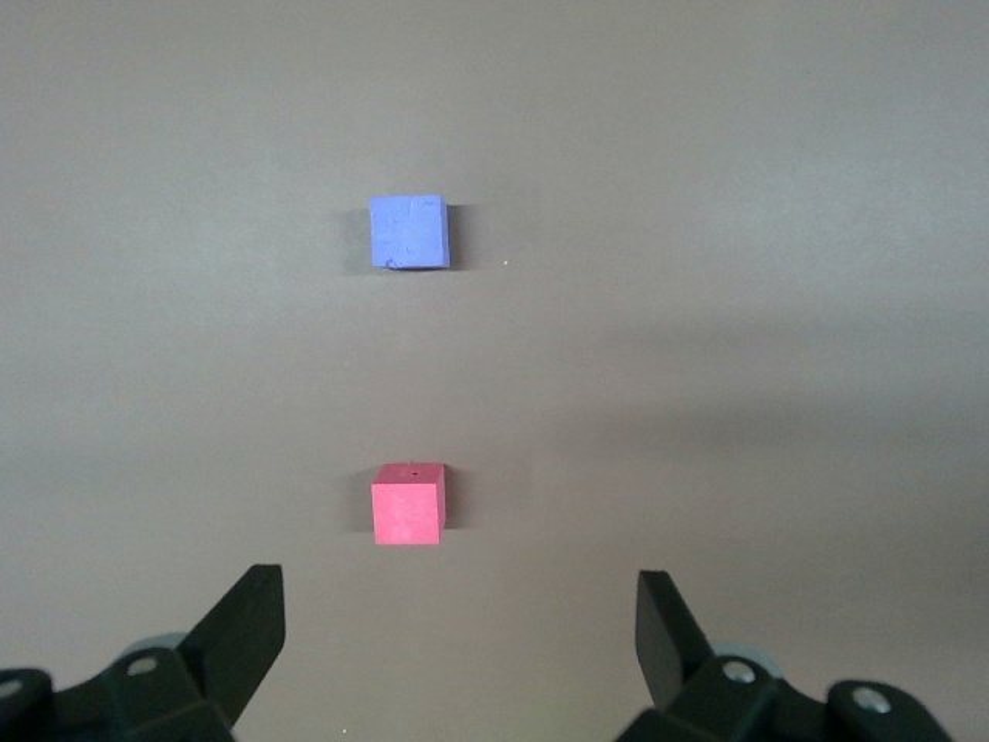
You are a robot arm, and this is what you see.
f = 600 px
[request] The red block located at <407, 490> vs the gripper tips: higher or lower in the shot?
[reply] higher
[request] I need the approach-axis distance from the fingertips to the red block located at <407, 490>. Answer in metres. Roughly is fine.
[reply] approximately 0.37 m
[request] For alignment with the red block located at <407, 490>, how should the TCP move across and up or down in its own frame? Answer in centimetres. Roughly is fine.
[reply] left by 7 cm / down by 7 cm
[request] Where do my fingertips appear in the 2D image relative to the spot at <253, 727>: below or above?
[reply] above
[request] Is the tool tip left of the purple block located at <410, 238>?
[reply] nope
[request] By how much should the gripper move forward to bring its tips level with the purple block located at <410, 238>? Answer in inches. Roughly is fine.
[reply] approximately 14 in
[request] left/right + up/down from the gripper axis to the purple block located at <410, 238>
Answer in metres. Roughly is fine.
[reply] left by 0.07 m / up by 0.15 m
